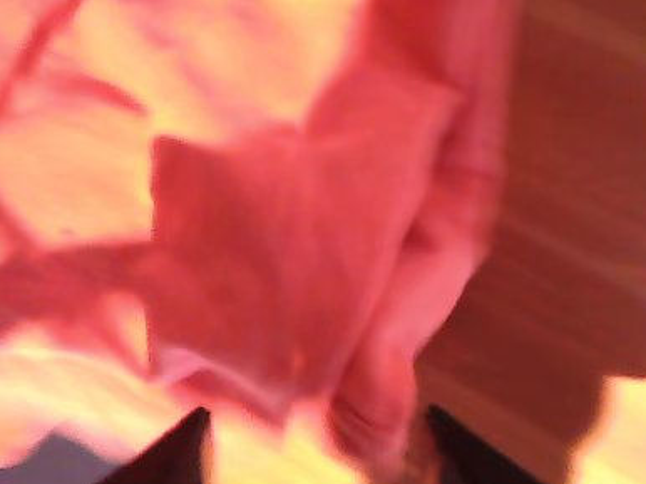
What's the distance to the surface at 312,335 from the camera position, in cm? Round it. 19 cm.
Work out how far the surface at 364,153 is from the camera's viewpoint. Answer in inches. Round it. 7 in.
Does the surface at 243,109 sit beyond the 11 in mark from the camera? No.
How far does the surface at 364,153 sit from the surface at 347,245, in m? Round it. 0.02 m.
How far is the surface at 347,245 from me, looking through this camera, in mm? 183 mm.
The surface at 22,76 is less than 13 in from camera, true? Yes.
